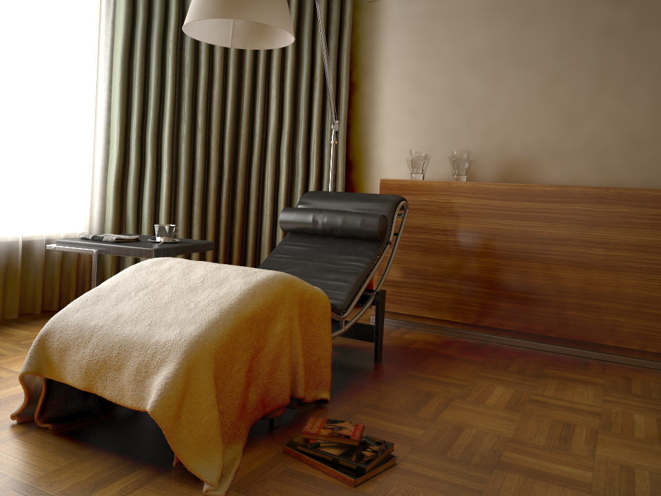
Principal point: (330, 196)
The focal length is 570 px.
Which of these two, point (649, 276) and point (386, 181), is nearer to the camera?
point (649, 276)

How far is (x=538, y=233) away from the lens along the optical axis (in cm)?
310

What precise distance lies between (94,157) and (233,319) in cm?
214

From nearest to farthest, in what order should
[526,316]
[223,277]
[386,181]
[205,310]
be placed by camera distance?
[205,310], [223,277], [526,316], [386,181]

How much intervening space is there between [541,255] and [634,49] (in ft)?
4.38

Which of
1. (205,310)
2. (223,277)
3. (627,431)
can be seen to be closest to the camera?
(205,310)

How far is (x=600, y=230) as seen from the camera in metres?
2.96

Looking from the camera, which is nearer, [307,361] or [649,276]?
[307,361]

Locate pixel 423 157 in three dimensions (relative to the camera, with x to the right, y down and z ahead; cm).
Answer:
(57, -24, 352)

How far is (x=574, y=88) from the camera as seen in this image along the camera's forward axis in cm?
344

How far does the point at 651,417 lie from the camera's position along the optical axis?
86.0 inches

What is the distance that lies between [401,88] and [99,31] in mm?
1963

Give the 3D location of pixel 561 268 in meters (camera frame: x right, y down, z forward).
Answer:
(1.23, 0.39, 3.04)

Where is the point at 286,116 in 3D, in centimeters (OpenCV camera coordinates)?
(-29, -53, 379)

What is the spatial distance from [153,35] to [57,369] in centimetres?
234

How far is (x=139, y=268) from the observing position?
2.04m

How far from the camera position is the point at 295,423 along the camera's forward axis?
195 cm

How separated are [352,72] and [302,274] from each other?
1942 mm

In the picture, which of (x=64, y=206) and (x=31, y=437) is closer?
(x=31, y=437)

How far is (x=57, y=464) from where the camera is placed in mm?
1583

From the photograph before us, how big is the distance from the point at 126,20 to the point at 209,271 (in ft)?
7.02

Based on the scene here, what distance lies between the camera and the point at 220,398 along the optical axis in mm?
1638

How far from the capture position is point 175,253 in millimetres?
2541
